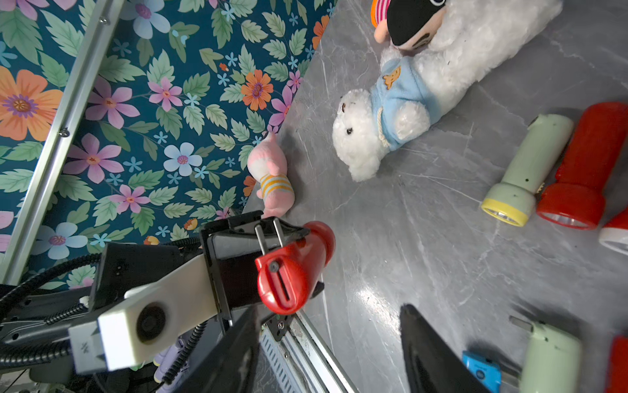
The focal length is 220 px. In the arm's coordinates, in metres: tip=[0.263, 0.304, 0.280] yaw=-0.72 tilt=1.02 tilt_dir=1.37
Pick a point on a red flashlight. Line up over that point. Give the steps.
Red flashlight: at (572, 202)
Going straight down, the gripper lands at: (455, 295)
Offset right in the image ≈ 0.125 m
Offset up in the image ≈ 0.082 m
Image right, in the arm's axes = (cos(yaw), sin(yaw)) = (cos(-0.72), sin(-0.72)) = (0.752, -0.659)
Image up, in the arm's axes = (-sin(yaw), cos(yaw)) = (0.659, 0.752)
Move = offset right × image right + offset up × image up = 0.125 × (0.752, -0.659) + 0.082 × (0.659, 0.752) = (0.148, -0.021) m
New position = tip + move = (0.263, 0.304) + (0.148, -0.021) = (0.411, 0.283) m
Distance to move = √(0.148² + (-0.021)²) = 0.149 m
Lined up before moving (within 0.02 m)? 0.149 ≥ 0.02, so no
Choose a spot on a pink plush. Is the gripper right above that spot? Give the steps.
Pink plush: at (267, 162)
Going straight down, the gripper lands at: (455, 295)
Offset right in the image ≈ -0.314 m
Offset up in the image ≈ 0.247 m
Image right, in the arm's axes = (cos(yaw), sin(yaw)) = (cos(-0.72), sin(-0.72)) = (0.752, -0.659)
Image up, in the arm's axes = (-sin(yaw), cos(yaw)) = (0.659, 0.752)
Move = offset right × image right + offset up × image up = -0.314 × (0.752, -0.659) + 0.247 × (0.659, 0.752) = (-0.073, 0.393) m
New position = tip + move = (0.263, 0.304) + (-0.073, 0.393) = (0.190, 0.697) m
Distance to move = √((-0.073)² + 0.393²) = 0.400 m
Lined up (within 0.02 m)? 0.400 ≥ 0.02, so no
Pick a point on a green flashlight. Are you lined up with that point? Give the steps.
Green flashlight: at (509, 202)
Going straight down, the gripper lands at: (455, 295)
Offset right in the image ≈ 0.078 m
Offset up in the image ≈ 0.091 m
Image right, in the arm's axes = (cos(yaw), sin(yaw)) = (cos(-0.72), sin(-0.72)) = (0.752, -0.659)
Image up, in the arm's axes = (-sin(yaw), cos(yaw)) = (0.659, 0.752)
Move = offset right × image right + offset up × image up = 0.078 × (0.752, -0.659) + 0.091 × (0.659, 0.752) = (0.119, 0.017) m
New position = tip + move = (0.263, 0.304) + (0.119, 0.017) = (0.382, 0.321) m
Distance to move = √(0.119² + 0.017²) = 0.120 m
Lined up (within 0.02 m)? 0.120 ≥ 0.02, so no
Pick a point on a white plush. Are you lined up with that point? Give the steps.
White plush: at (485, 30)
Going straight down, the gripper lands at: (455, 295)
Offset right in the image ≈ 0.097 m
Offset up in the image ≈ 0.250 m
Image right, in the arm's axes = (cos(yaw), sin(yaw)) = (cos(-0.72), sin(-0.72)) = (0.752, -0.659)
Image up, in the arm's axes = (-sin(yaw), cos(yaw)) = (0.659, 0.752)
Move = offset right × image right + offset up × image up = 0.097 × (0.752, -0.659) + 0.250 × (0.659, 0.752) = (0.238, 0.124) m
New position = tip + move = (0.263, 0.304) + (0.238, 0.124) = (0.501, 0.428) m
Distance to move = √(0.238² + 0.124²) = 0.268 m
Lined up (within 0.02 m)? 0.268 ≥ 0.02, so no
